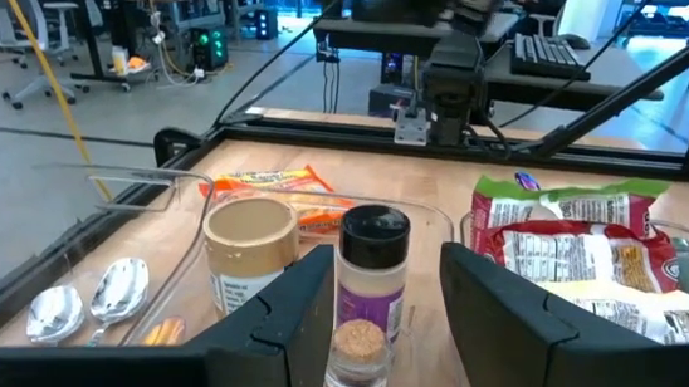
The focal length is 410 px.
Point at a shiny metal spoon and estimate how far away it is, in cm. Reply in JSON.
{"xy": [118, 300], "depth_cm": 32.1}
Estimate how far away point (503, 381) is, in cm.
7.3
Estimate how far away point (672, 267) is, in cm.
23.9
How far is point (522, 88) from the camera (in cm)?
84.4
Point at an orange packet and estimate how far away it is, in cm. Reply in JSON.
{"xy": [319, 210], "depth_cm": 43.0}
